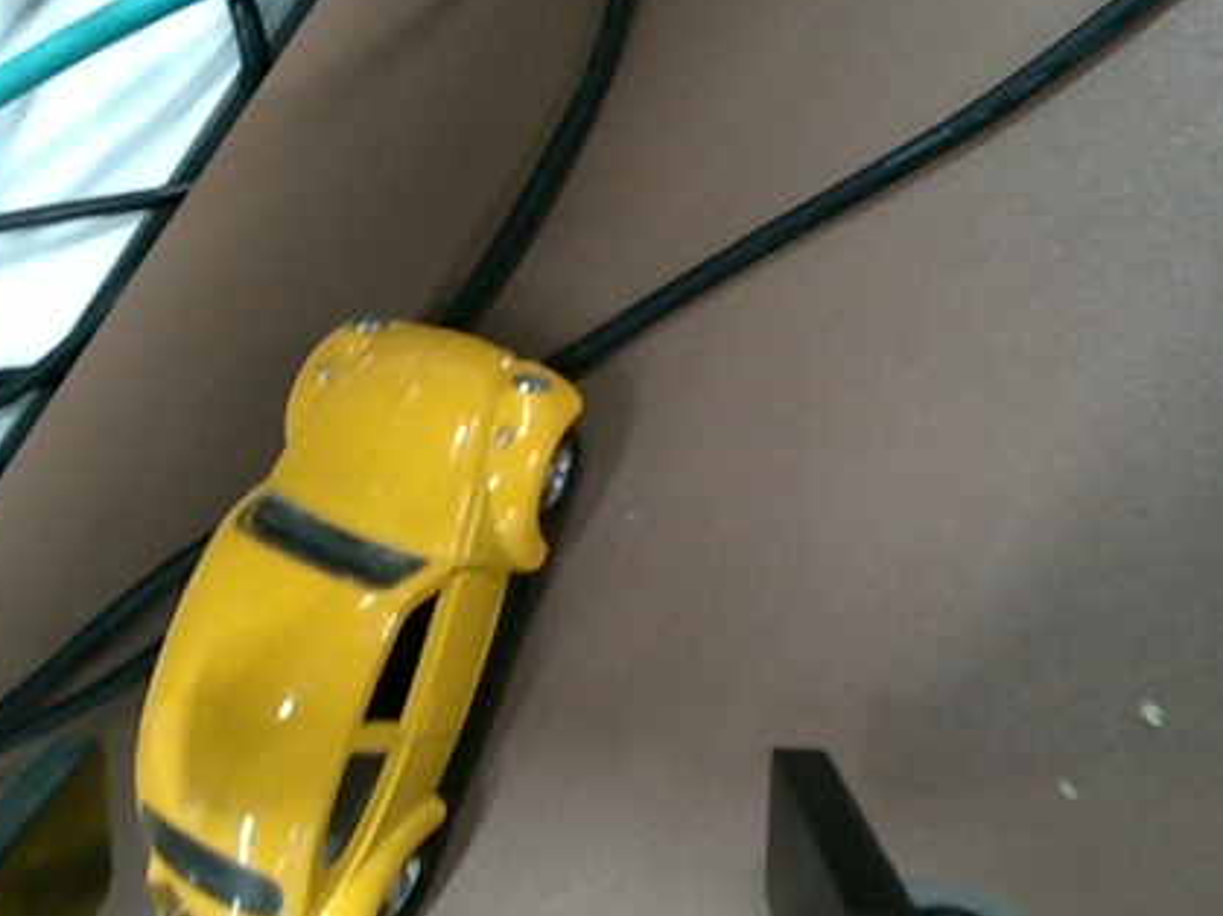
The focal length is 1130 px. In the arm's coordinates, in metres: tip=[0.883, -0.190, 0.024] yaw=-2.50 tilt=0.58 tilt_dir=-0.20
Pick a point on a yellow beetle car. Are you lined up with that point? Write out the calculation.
Yellow beetle car: at (351, 616)
Going straight down, the gripper lands at: (518, 764)
Error right in the image ~ -0.008 m
Error up in the image ~ 0.021 m
Image right, in the arm's axes = (cos(yaw), sin(yaw)) = (cos(-2.50), sin(-2.50)) = (-0.801, -0.598)
Image up, in the arm's axes = (-sin(yaw), cos(yaw)) = (0.598, -0.801)
Move = error right * image right + error up * image up = -0.008 * (-0.801, -0.598) + 0.021 * (0.598, -0.801) = (0.019, -0.012) m
Goal = tip + move = (0.883, -0.190) + (0.019, -0.012) = (0.902, -0.202) m
Length of the move = sqrt(0.019**2 + (-0.012)**2) = 0.022 m
Lined up (within 0.02 m)? 0.022 >= 0.02, so no
